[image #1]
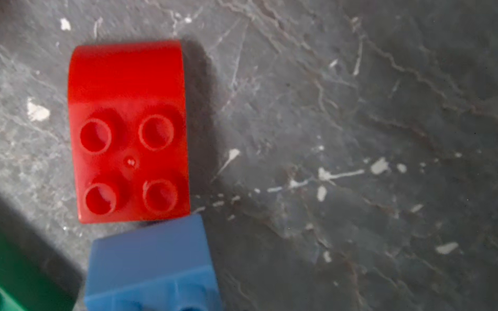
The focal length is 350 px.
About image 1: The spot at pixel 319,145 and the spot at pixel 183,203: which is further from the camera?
spot at pixel 319,145
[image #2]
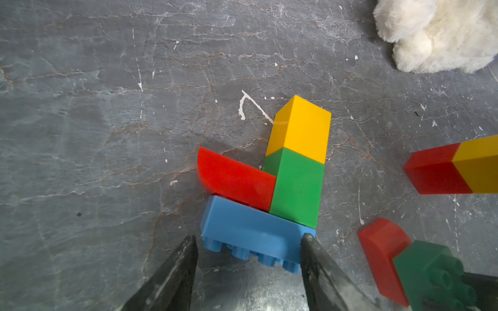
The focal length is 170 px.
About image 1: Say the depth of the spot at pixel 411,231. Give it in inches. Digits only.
5.4
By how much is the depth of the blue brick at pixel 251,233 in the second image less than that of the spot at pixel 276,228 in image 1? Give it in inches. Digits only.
1.3
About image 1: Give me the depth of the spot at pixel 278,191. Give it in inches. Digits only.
4.9
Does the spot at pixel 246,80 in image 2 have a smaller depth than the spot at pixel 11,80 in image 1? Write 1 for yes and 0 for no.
0
